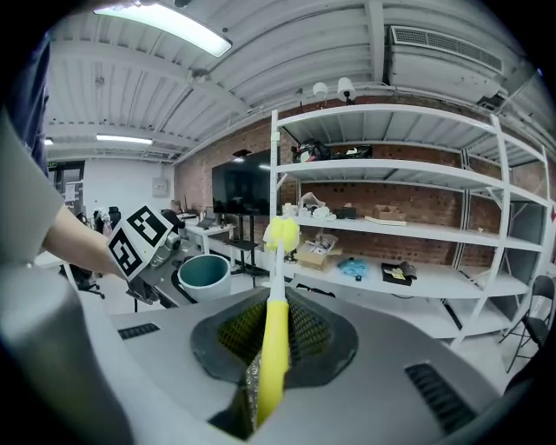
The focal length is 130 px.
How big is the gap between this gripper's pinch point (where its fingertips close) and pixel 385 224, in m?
0.913

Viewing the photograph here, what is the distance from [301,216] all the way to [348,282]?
607mm

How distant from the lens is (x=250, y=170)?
1.391m

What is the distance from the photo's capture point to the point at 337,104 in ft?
4.033

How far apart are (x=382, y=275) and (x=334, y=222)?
0.599 meters

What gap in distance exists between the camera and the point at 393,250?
1.146m

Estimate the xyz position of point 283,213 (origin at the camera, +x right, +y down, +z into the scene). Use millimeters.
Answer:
(39, -71, 1096)

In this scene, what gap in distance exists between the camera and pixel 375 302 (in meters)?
1.065

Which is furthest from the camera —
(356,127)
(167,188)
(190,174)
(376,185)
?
(167,188)

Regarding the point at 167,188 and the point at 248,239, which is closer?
the point at 248,239

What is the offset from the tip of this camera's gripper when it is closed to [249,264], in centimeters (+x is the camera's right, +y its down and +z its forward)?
(-47.5, 65.5, 197.9)

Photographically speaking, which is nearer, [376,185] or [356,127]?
[356,127]

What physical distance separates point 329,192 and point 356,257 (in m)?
0.792

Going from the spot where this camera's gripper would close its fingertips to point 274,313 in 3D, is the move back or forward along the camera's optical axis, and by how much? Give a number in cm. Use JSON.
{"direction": "back", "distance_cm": 1.9}

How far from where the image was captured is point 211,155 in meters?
2.452

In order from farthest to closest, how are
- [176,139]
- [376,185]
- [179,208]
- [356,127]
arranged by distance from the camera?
[176,139], [179,208], [376,185], [356,127]

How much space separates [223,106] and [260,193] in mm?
1884

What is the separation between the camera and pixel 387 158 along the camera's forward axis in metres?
1.065

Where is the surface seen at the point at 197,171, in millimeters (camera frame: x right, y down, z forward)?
(-1974, -1220, 2785)

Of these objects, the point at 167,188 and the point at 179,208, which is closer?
the point at 179,208

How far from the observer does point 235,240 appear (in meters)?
1.713

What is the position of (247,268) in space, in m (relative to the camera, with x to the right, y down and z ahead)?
(-0.518, 0.755, 2.046)

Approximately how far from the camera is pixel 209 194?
2.584 meters

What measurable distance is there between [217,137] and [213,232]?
190.2 cm

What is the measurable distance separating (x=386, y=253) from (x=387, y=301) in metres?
0.518

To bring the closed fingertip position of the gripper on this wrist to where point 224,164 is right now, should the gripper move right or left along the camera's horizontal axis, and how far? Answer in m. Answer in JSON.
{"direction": "left", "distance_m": 0.722}

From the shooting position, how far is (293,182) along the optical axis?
163.1cm
